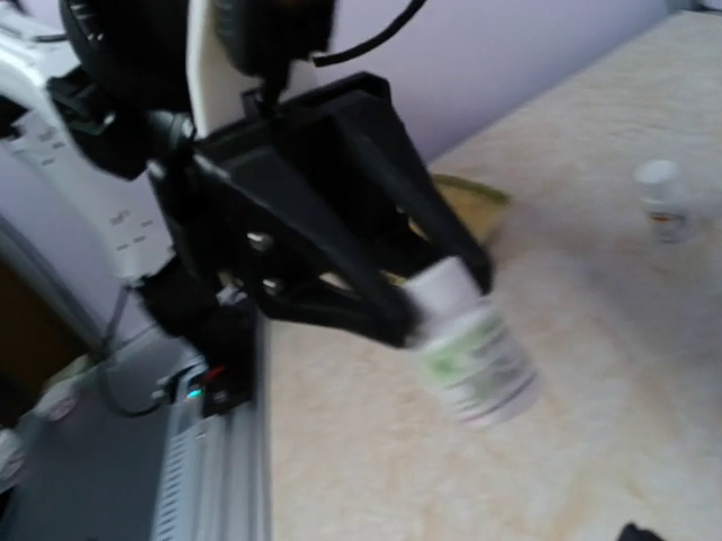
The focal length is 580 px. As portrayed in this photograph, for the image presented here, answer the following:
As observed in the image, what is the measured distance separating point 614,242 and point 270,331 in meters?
0.388

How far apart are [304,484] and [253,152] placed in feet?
1.093

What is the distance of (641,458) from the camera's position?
0.306m

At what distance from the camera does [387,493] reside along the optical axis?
0.393 metres

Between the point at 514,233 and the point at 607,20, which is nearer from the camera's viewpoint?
the point at 514,233

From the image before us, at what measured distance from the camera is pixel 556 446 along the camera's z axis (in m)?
0.346

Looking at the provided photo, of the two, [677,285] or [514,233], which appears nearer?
[677,285]

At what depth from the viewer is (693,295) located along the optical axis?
14.54 inches

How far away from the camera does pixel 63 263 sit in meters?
0.816

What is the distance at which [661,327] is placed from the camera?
14.43 inches

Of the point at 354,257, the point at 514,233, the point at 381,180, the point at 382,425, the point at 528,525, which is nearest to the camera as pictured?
the point at 354,257

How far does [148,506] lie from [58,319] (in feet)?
1.494

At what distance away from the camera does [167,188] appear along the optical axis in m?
0.188

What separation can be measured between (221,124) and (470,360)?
4.76 inches

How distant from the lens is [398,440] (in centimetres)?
42.6

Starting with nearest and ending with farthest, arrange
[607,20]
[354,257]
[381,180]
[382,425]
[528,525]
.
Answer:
[354,257] → [381,180] → [528,525] → [382,425] → [607,20]

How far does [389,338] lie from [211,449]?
17.30 inches

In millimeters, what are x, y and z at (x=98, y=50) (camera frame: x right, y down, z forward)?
(-115, -99, 235)

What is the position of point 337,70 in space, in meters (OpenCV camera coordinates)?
(-0.023, -0.266, 0.740)

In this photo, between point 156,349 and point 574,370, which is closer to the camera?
point 574,370

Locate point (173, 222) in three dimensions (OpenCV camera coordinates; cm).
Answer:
(-6.4, -1.7, 19.6)

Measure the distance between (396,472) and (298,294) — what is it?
0.247 metres

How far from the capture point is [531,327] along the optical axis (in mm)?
439
